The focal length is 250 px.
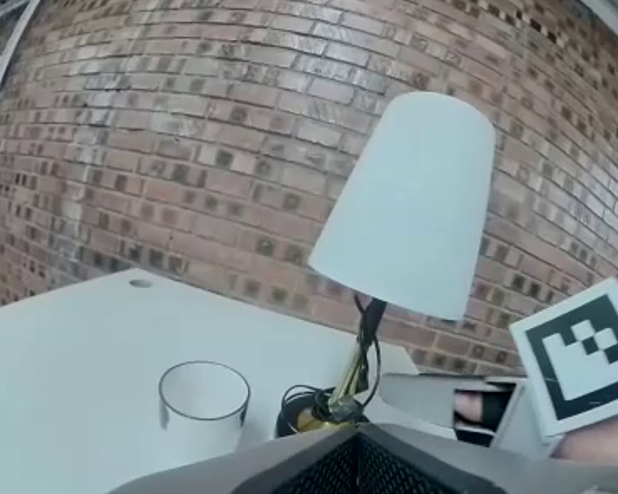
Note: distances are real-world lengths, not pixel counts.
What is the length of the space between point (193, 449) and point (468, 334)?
73.2 centimetres

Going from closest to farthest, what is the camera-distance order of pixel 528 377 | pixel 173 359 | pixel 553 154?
1. pixel 528 377
2. pixel 173 359
3. pixel 553 154

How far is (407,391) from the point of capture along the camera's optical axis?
0.15 m

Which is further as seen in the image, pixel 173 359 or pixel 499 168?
pixel 499 168

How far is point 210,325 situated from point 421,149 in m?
0.48

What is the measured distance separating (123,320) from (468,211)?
1.767 ft

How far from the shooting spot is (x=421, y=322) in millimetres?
630

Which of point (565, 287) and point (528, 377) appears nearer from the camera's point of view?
point (528, 377)

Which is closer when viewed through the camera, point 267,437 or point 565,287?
point 267,437

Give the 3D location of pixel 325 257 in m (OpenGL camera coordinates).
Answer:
(0.013, -0.008, -0.199)

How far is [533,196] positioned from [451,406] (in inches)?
30.33

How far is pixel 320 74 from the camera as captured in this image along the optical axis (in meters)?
0.62

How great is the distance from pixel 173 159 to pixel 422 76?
0.70 metres

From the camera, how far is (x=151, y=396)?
260 mm

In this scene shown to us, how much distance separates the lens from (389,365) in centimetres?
51.2

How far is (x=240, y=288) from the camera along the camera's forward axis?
26.27 inches

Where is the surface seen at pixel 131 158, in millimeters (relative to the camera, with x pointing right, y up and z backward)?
(-517, 270, -676)

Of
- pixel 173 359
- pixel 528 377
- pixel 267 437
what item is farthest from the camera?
pixel 173 359

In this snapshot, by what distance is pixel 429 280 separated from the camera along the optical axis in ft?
0.55

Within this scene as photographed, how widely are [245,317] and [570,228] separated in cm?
101.2

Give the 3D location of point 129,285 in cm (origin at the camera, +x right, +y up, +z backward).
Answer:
(-43.7, -7.9, -55.8)

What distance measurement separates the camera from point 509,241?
0.59m

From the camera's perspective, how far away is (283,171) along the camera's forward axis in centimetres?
64.1
